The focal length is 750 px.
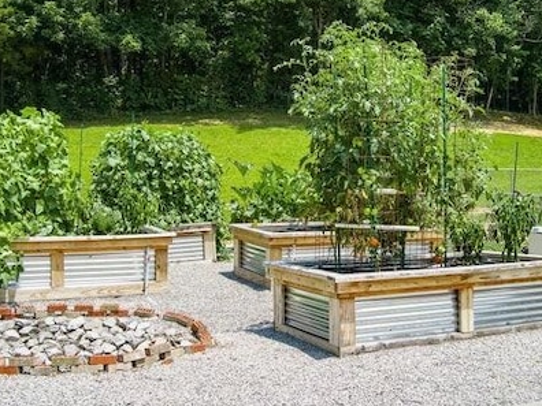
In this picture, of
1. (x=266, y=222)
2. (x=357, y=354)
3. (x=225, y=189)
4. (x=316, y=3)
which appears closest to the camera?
(x=357, y=354)

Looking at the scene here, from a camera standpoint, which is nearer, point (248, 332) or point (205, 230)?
point (248, 332)

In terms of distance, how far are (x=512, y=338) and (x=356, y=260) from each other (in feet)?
5.28

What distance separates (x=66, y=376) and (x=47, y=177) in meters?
3.51

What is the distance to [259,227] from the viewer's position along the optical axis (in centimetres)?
944

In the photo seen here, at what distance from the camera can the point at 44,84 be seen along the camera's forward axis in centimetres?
3011

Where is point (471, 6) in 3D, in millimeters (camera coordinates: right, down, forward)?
(8664, -8519, 32121)

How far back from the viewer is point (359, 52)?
6.58 m

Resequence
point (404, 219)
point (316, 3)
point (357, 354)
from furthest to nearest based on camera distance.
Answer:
point (316, 3), point (404, 219), point (357, 354)

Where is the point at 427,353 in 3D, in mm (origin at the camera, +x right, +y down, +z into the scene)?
(1178, 1132, 5618)

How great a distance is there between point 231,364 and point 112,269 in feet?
10.4

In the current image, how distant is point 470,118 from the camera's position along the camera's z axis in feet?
23.7

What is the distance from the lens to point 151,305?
761 centimetres

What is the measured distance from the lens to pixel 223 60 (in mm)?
31433

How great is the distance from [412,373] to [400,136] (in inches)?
86.4

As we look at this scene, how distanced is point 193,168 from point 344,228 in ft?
14.4

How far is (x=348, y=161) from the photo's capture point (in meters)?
6.47

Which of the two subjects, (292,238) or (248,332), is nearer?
(248,332)

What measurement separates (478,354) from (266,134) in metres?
20.2

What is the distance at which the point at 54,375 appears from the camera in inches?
200

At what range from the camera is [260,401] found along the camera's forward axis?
4.53m

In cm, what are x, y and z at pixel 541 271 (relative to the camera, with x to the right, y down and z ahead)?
(232, 59, 637)

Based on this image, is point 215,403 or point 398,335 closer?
point 215,403
